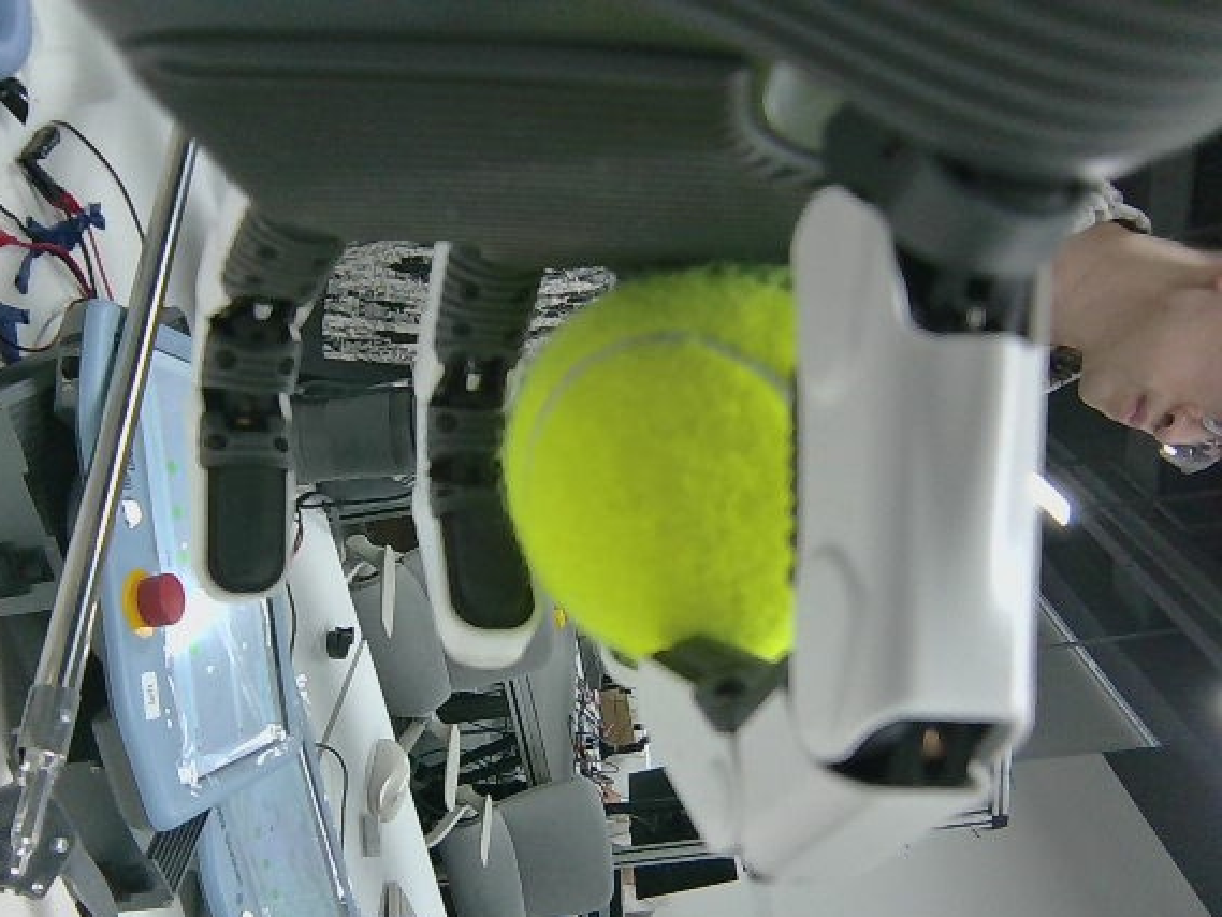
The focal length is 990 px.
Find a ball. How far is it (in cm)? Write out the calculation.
Pixel: (660, 456)
Endpoints: (648, 278), (648, 660)
Size in pixels = 660 - 278 = 382 px
Actual size ~ 4.3 cm
Depth = focal length * actual size / size in pixels = 990 * 4.3 / 382 = 11.1 cm
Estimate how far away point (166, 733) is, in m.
0.61
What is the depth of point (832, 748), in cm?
7.7
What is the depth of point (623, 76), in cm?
7.8
